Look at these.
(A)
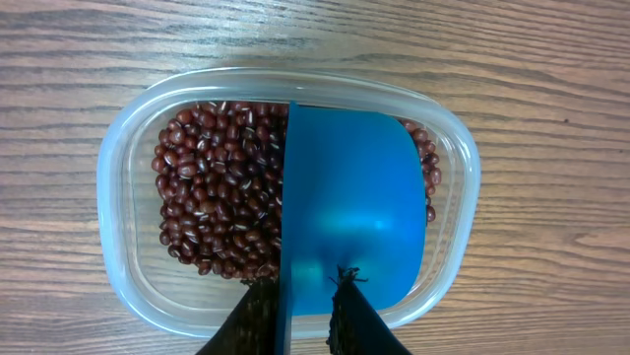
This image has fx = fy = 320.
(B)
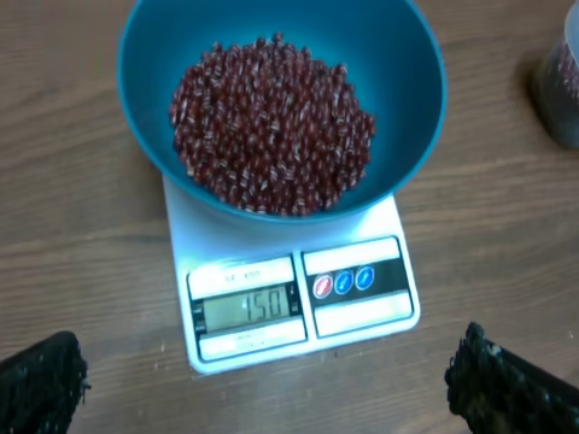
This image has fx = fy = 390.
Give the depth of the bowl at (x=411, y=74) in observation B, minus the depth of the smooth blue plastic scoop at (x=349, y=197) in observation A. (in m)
0.129 m
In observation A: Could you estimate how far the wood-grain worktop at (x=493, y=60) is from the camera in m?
0.202 m
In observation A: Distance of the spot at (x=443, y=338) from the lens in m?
0.275 m
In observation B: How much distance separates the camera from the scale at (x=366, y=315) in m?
0.256 m
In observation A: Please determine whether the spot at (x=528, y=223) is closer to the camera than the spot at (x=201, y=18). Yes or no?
No
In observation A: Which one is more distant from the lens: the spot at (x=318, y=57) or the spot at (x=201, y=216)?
The spot at (x=318, y=57)
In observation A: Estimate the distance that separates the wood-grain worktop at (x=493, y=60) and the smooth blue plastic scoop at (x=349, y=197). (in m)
0.165 m
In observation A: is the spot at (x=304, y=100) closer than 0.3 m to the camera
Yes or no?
Yes
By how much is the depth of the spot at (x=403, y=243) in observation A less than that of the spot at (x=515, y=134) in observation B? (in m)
0.233 m
